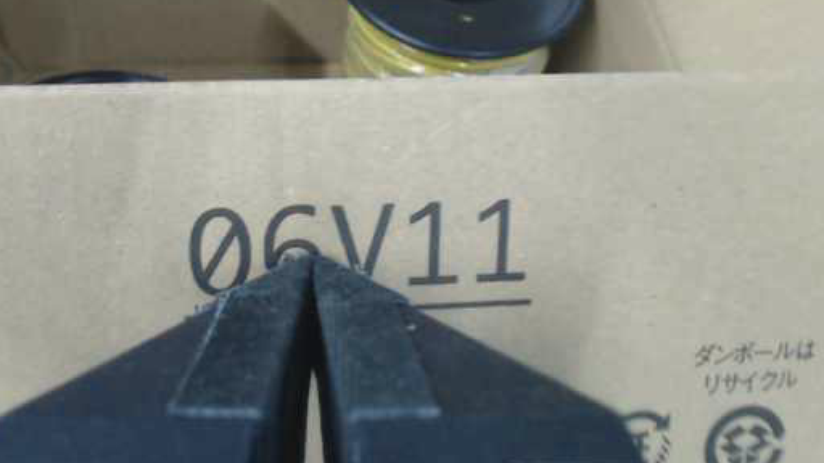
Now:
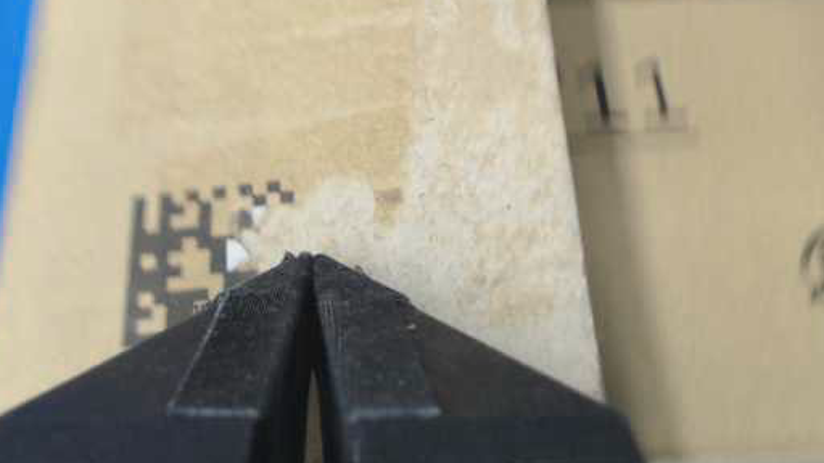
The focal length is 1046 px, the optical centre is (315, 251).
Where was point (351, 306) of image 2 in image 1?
on the gripper
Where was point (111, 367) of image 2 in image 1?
on the gripper
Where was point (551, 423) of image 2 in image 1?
on the gripper
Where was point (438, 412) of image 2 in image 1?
on the gripper
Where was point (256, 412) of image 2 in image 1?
on the gripper
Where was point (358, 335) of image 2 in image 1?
on the gripper
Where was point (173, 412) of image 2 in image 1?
on the gripper
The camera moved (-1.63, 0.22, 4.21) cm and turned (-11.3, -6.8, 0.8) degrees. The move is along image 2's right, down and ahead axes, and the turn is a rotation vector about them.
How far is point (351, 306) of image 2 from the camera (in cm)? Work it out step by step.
In image 1: it moves with the camera, so can't triangulate
Depth by eye ≈ 13.2 cm
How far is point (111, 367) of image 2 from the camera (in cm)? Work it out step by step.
In image 1: it moves with the camera, so can't triangulate
Depth by eye ≈ 11.2 cm
